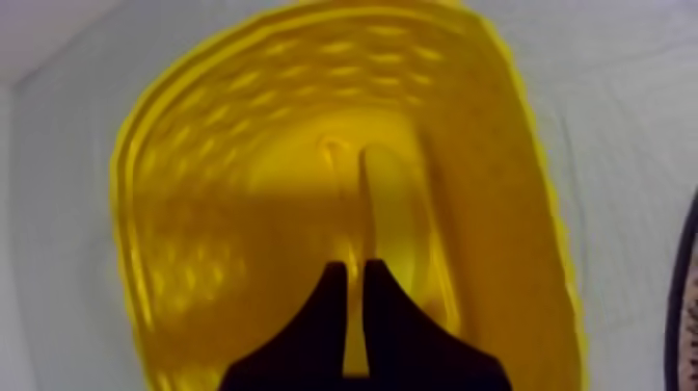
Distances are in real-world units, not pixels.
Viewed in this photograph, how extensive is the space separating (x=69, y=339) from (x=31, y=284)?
0.277 feet

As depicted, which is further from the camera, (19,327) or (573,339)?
(19,327)

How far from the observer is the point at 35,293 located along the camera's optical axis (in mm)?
327

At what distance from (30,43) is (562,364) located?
23.66 inches

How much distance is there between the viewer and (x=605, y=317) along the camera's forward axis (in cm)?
22.0

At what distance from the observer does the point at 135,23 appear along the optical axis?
0.317 m

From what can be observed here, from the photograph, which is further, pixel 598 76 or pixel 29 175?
pixel 29 175

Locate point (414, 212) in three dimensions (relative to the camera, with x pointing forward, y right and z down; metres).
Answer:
(0.247, 0.041, 0.009)

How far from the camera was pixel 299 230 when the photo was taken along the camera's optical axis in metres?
0.265

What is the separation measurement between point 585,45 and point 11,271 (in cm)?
60.5

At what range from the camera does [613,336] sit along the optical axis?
0.711ft

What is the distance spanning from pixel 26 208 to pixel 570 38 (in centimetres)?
54.2

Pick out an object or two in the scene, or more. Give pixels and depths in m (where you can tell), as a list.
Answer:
- banana (390, 208): 0.247 m
- basket (187, 260)

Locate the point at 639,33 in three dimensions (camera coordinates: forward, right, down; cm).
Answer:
(22.8, 22.2, -12.6)

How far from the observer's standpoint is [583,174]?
0.234 meters

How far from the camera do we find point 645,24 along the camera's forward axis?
0.227 metres

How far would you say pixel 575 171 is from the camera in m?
0.235
